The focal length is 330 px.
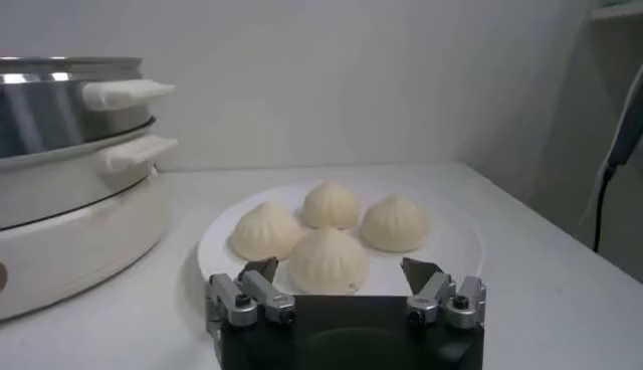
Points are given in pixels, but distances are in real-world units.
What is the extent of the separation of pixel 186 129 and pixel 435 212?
50.4cm

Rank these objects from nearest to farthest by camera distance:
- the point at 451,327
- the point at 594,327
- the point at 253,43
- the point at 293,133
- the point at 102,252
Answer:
1. the point at 451,327
2. the point at 594,327
3. the point at 102,252
4. the point at 253,43
5. the point at 293,133

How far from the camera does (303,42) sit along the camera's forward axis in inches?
24.01

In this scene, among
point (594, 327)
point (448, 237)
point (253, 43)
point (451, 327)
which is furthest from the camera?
point (253, 43)

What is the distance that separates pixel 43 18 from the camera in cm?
59.2

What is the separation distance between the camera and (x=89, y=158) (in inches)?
11.79

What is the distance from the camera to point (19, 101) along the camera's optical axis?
10.02 inches

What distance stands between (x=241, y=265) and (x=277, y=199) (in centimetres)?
15.1

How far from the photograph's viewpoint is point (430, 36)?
61.3 cm

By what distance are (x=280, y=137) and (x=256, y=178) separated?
0.10 m

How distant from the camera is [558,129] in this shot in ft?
2.28

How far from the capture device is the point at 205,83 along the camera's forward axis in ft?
2.08

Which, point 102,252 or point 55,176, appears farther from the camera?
point 102,252

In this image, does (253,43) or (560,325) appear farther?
(253,43)

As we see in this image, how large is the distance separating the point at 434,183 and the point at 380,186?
116 mm

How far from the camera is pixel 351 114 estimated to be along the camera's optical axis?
664mm

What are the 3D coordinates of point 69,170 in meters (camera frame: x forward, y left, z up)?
(0.290, 0.224, 0.016)

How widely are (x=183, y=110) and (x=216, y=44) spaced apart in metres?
0.14

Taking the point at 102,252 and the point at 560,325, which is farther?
the point at 102,252

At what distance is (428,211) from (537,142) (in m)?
0.43

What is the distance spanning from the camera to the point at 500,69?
642 millimetres

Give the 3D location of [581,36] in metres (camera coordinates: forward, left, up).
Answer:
(0.625, -0.484, 0.287)

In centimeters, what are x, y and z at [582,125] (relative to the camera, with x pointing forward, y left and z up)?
(69.2, -53.9, 13.3)
